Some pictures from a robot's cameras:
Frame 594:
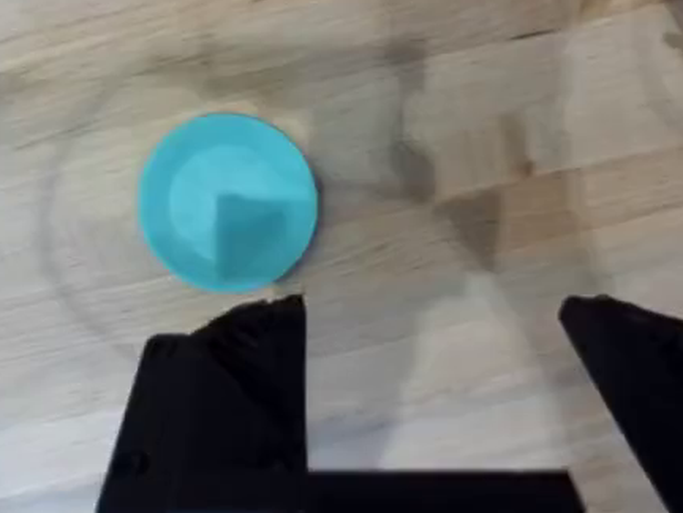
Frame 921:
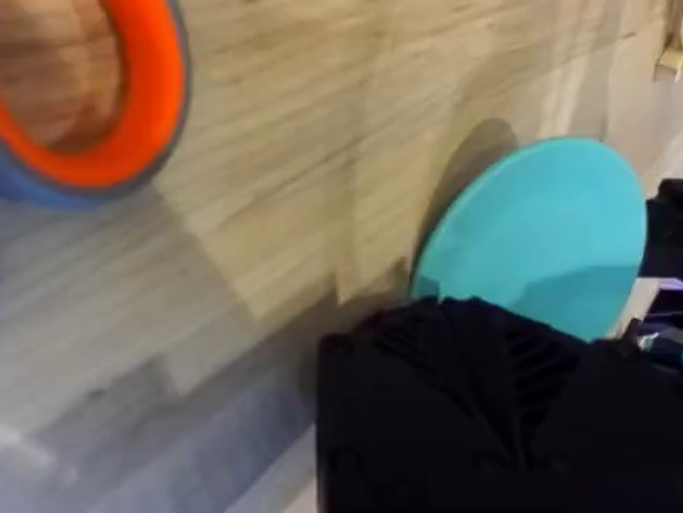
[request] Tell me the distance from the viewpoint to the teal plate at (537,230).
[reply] around 20.8 cm
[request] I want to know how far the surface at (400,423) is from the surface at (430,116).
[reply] around 9.7 cm
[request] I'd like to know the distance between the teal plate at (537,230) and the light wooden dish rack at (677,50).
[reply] around 34.3 cm
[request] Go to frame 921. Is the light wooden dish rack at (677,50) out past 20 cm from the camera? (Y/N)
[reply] Y
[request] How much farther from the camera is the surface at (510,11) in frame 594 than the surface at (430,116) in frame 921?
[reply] 19.4 cm
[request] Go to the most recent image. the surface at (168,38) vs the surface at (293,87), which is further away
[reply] the surface at (293,87)
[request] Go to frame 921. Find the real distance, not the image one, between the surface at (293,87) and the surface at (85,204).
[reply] around 6.2 cm
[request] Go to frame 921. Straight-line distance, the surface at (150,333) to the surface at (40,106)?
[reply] around 4.8 cm
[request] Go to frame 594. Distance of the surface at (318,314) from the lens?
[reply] around 39.9 cm
